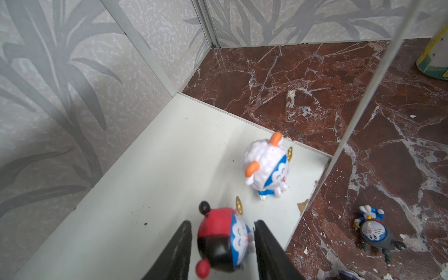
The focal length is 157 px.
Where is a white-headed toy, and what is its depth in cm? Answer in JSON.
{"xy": [263, 167], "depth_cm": 8.8}
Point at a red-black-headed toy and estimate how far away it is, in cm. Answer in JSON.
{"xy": [218, 240], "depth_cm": 7.6}
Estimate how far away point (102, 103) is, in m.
0.372
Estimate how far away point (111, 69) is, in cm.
37.4
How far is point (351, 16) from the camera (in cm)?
40.6
